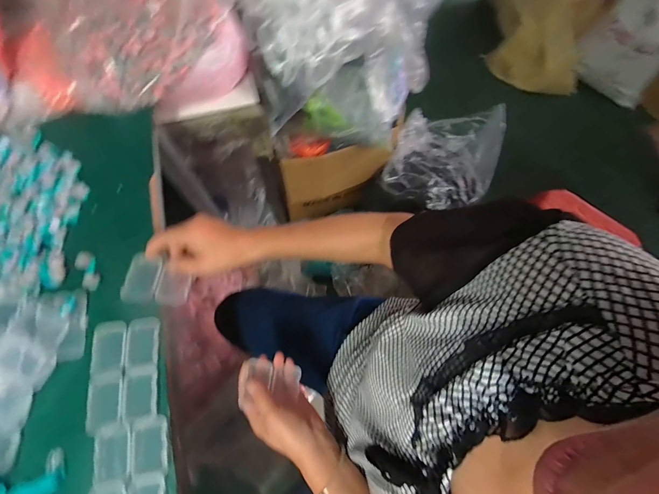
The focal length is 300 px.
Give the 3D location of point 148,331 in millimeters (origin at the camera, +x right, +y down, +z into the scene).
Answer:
(-225, 105, 378)

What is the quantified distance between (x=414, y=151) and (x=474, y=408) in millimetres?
928

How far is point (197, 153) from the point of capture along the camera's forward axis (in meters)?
0.72

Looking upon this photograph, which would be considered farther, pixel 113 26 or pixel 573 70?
pixel 573 70

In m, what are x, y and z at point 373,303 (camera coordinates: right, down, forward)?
(0.085, 0.108, 0.585)

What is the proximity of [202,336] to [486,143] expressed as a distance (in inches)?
44.53

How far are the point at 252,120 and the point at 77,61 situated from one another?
0.929ft

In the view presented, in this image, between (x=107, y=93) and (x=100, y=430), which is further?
(x=107, y=93)

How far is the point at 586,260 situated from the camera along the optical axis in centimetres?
17.9

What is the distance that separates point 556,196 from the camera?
839 millimetres

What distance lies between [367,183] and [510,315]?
0.90 m

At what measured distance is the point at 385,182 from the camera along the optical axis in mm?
983

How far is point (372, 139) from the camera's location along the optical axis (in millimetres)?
838

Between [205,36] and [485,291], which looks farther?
[205,36]

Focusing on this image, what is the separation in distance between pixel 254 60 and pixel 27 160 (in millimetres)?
404

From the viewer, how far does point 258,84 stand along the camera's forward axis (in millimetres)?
621

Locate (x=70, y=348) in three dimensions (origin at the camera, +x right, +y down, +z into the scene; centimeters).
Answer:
(-31.5, 12.4, 37.1)

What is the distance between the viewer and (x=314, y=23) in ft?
2.02

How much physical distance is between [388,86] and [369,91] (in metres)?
0.07

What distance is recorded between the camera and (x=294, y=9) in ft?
1.86

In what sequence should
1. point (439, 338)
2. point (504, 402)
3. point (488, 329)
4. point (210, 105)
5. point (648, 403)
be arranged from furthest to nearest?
point (210, 105)
point (439, 338)
point (488, 329)
point (504, 402)
point (648, 403)

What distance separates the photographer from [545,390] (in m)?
0.17

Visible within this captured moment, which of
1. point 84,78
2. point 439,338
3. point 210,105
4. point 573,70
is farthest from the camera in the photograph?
point 573,70
